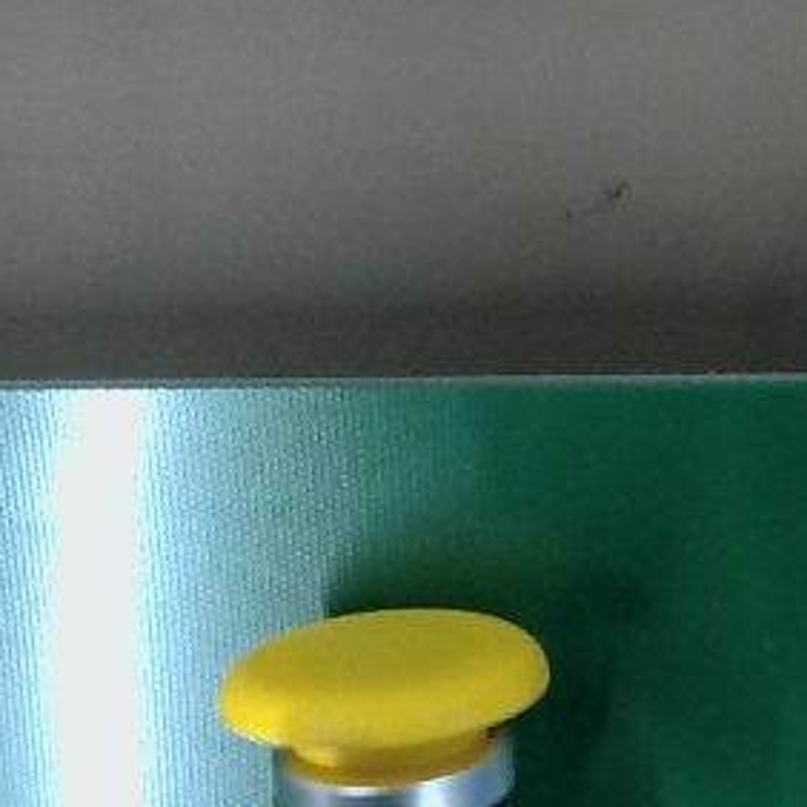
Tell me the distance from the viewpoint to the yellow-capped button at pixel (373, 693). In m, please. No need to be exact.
0.15 m
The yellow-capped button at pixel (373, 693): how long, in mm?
37 mm
